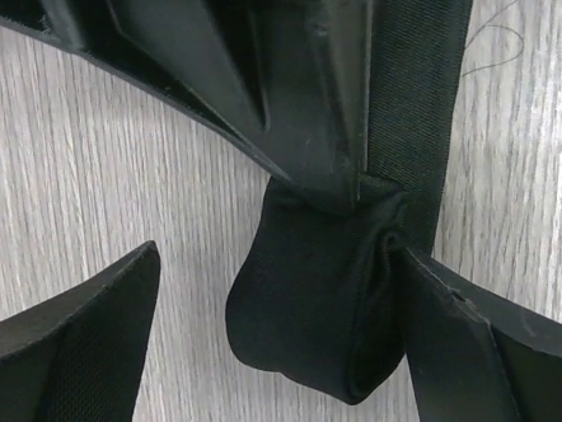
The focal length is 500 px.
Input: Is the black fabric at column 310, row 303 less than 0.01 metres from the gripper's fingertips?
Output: no
